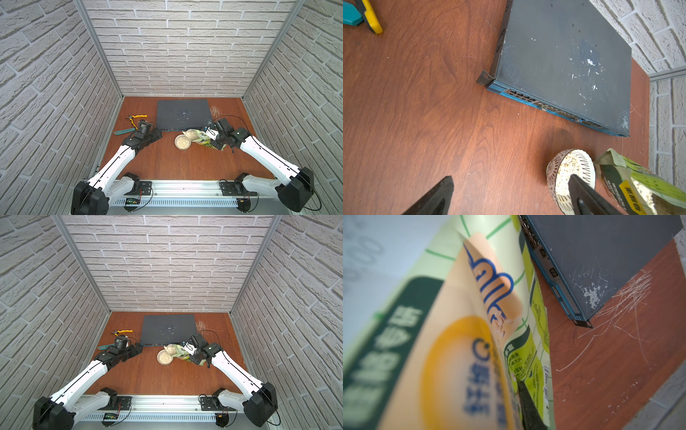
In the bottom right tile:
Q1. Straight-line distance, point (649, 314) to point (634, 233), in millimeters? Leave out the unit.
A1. 214

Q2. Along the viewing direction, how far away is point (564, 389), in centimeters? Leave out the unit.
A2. 27.3

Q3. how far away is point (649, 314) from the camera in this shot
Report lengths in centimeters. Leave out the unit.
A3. 32.0

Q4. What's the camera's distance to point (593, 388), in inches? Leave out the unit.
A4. 11.6

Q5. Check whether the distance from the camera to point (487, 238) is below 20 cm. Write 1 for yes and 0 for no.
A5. 1

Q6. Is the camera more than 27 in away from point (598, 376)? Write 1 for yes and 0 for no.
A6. 0

